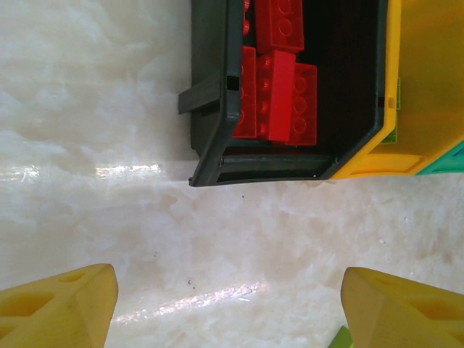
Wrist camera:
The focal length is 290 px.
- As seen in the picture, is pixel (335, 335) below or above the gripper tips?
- below
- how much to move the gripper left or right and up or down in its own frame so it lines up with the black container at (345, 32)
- right: 0.085 m, then up: 0.076 m
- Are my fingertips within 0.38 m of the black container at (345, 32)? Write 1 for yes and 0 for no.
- 1
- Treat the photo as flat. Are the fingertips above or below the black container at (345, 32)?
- below
